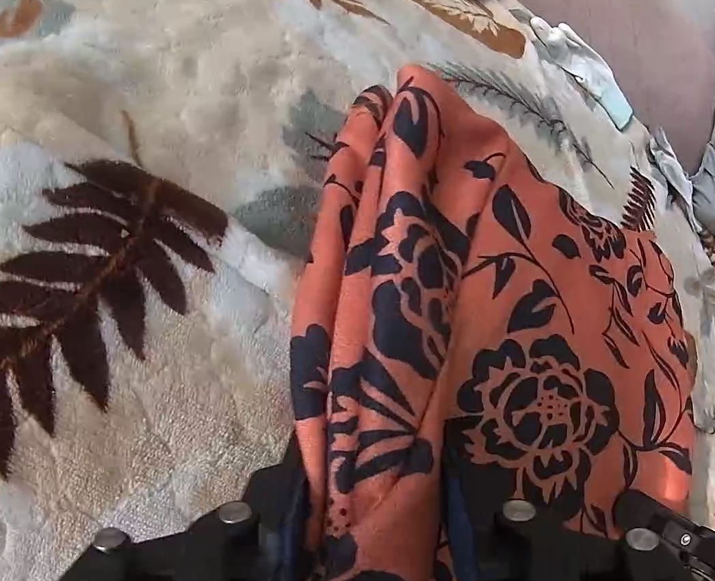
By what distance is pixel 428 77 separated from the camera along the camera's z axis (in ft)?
0.471

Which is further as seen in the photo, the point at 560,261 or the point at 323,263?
the point at 560,261

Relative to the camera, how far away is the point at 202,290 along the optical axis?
12.8 cm

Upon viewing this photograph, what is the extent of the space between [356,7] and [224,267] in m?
0.213

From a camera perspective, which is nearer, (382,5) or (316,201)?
(316,201)

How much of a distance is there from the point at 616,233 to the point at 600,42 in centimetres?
39.5

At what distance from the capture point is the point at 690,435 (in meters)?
0.158

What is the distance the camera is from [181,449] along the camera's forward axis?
10.9 cm

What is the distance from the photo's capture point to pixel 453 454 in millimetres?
96

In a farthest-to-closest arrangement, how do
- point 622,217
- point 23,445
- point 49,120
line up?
point 622,217
point 49,120
point 23,445

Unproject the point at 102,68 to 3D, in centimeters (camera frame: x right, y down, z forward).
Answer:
(-10.4, -9.3, 13.1)

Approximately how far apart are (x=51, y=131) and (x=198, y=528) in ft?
0.431

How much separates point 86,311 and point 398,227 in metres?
0.094

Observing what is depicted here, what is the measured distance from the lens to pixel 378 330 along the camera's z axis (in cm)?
10.3

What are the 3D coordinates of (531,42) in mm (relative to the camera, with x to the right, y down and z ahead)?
(169, -253, 341)

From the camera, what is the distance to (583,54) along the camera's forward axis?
0.397 meters

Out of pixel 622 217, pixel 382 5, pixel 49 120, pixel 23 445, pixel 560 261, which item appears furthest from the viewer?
pixel 622 217

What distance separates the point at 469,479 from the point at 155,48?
203 mm

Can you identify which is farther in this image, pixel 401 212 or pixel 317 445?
pixel 401 212

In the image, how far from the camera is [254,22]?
0.185 metres

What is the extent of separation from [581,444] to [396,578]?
9.5 cm

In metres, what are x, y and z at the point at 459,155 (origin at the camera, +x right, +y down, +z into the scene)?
(0.037, -0.051, 0.148)

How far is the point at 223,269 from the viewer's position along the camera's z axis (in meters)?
0.134
